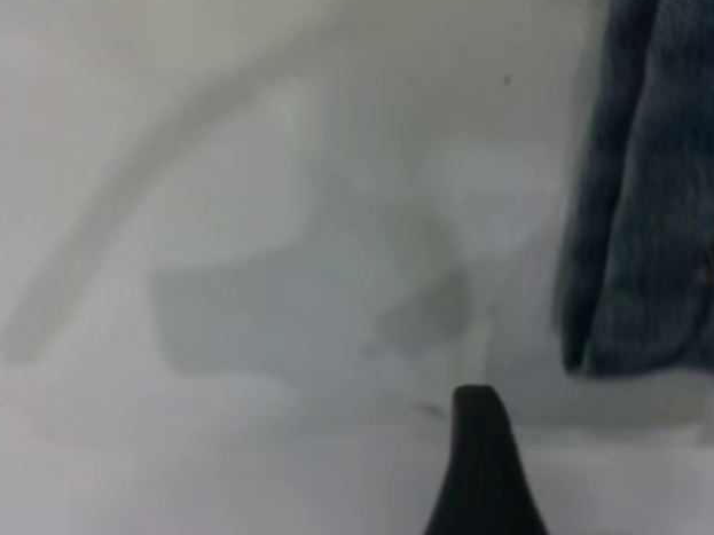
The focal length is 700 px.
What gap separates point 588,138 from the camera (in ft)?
0.324

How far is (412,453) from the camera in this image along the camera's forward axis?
0.127 meters

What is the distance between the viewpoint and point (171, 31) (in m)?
0.096

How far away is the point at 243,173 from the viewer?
0.104m

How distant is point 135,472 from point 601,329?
0.086 metres

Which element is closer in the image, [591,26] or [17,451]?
[591,26]

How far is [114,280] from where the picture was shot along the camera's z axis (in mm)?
112

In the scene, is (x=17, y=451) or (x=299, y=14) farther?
(x=17, y=451)

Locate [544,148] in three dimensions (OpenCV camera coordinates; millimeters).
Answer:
(27, -17, 101)

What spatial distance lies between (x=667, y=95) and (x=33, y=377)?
10.7 centimetres

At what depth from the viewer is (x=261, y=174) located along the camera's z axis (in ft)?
0.341

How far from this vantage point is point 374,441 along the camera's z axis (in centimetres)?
12.6

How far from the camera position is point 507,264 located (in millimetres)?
110

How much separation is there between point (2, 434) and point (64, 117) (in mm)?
62

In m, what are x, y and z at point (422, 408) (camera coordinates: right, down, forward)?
(0.011, 0.025, 0.122)

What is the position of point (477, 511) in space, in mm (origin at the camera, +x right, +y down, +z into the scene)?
(15, 30, 87)

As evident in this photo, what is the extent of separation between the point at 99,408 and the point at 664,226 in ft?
0.316

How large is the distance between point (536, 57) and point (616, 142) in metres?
0.016

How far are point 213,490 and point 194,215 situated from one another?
56mm

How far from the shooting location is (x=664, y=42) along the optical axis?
0.083 metres
